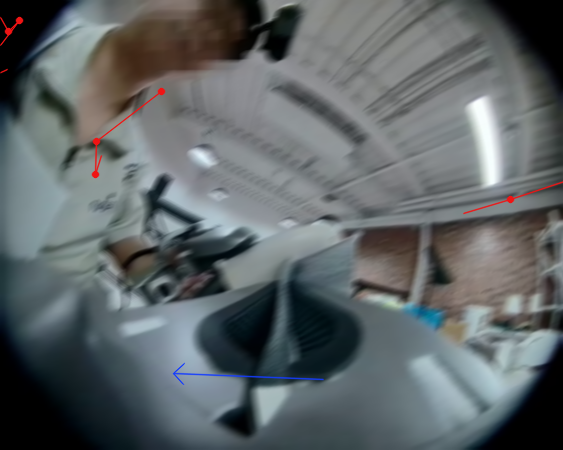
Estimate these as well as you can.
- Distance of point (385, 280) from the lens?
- 2.20 m
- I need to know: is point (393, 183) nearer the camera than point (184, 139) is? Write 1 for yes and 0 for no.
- 1
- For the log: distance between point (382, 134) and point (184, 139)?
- 5.28 m
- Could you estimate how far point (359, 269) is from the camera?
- 2.94 m
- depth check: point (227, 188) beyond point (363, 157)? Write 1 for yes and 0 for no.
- 1
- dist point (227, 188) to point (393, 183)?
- 5.69 m
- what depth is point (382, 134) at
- 1.33 m
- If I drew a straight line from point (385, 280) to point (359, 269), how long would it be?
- 0.77 m
